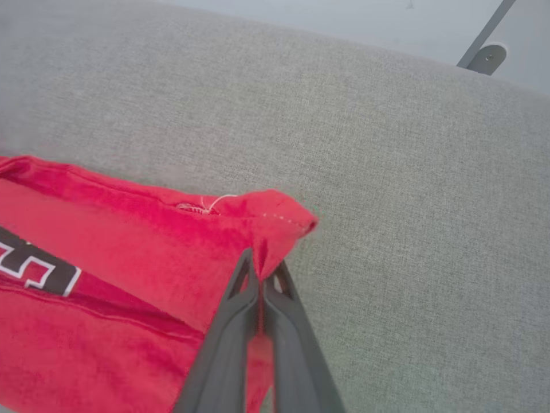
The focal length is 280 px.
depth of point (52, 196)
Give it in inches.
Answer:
About 7.2 inches.
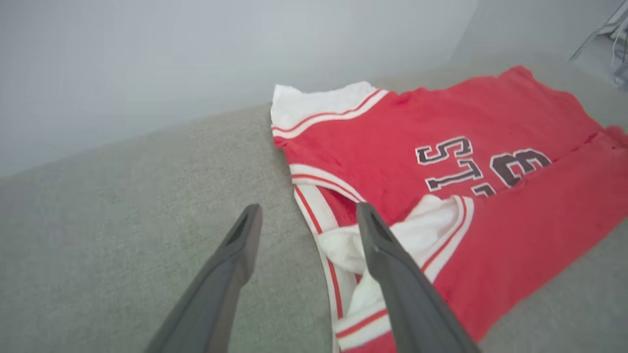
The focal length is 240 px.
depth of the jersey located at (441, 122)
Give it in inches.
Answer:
About 11.8 inches.
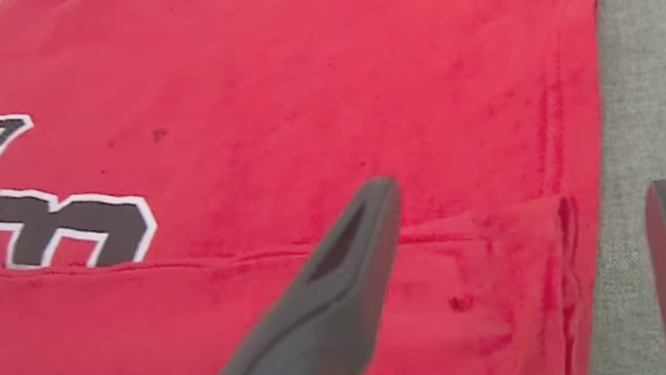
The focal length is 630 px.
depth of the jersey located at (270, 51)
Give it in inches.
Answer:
About 10.5 inches.
